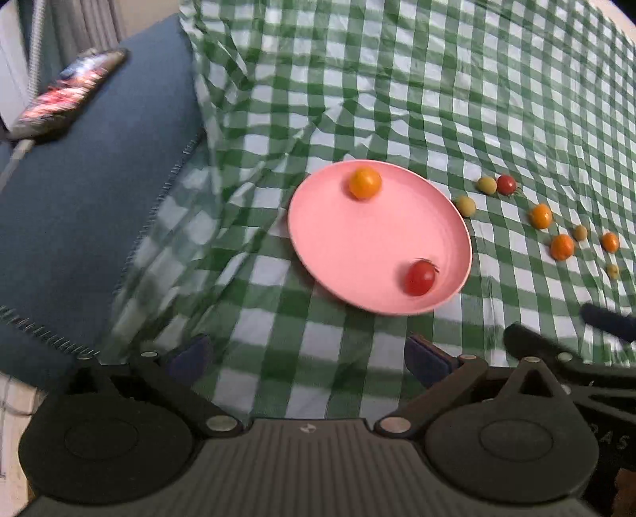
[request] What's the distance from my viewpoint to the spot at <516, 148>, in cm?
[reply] 42.3
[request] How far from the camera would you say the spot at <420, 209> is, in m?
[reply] 0.328
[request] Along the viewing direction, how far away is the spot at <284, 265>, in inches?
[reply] 11.2
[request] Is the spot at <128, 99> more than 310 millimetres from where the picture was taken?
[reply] No
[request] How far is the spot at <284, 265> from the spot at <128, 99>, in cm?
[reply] 22.6
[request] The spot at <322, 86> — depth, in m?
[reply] 0.437
